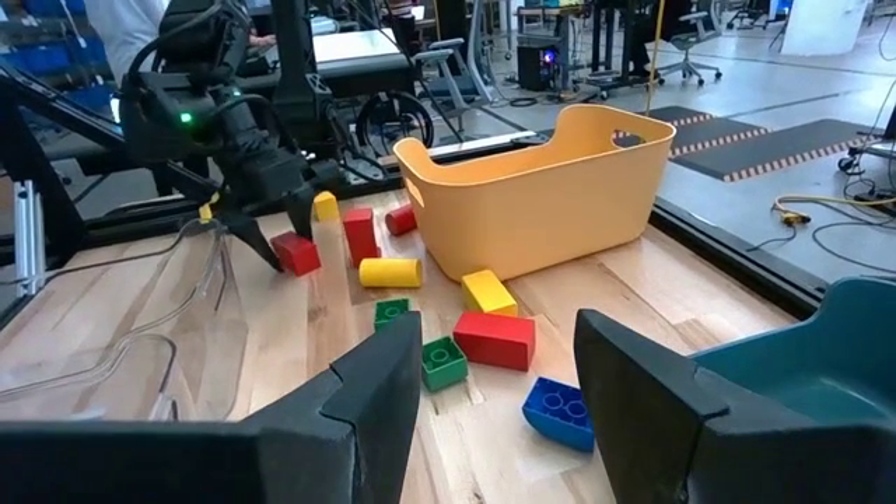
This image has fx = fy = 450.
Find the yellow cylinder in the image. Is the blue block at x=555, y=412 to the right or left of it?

right

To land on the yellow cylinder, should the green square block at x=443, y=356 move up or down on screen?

up

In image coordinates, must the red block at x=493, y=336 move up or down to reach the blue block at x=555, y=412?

down

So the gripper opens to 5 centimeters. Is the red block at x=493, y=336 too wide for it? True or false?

false

